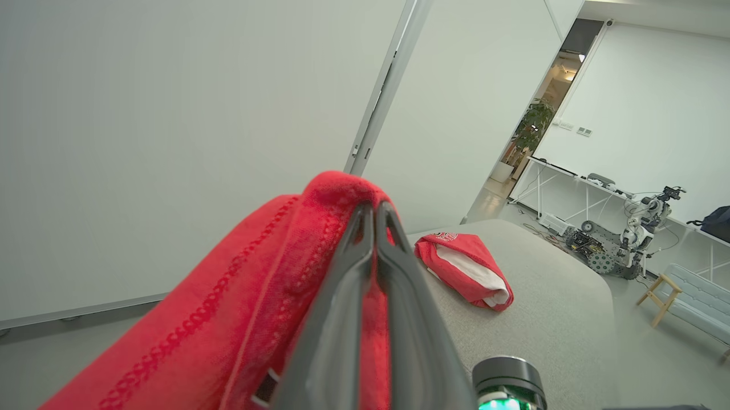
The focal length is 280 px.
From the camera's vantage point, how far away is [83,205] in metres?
0.440

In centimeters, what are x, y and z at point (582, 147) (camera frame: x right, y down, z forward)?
(288.2, -64.6, 363.3)

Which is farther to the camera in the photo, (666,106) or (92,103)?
(666,106)

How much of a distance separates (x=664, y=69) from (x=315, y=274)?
479.8 centimetres

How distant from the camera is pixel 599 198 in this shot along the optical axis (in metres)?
3.378

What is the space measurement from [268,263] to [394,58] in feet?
2.496

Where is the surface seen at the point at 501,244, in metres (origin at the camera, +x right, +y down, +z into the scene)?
(0.446, 0.159, 0.911)

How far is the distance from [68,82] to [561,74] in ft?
16.856

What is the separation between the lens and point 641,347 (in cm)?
154.6

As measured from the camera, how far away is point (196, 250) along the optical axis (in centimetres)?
62.0

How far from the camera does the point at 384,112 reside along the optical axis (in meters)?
0.804

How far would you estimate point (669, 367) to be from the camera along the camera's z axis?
1443 millimetres

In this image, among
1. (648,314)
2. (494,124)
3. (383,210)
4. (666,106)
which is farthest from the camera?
(666,106)

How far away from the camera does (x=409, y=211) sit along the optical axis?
116.8cm

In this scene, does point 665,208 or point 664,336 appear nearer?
point 664,336

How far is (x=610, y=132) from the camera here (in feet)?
11.202

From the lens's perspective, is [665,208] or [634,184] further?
[634,184]

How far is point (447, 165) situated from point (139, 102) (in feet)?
3.404

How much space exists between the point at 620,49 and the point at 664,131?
1188mm

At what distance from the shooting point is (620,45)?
11.021 ft

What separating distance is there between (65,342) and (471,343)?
0.765 meters

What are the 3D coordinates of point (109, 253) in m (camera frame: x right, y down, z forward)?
(-0.480, 0.107, 0.501)

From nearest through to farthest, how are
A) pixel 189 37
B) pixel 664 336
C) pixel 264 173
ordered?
pixel 189 37 < pixel 264 173 < pixel 664 336
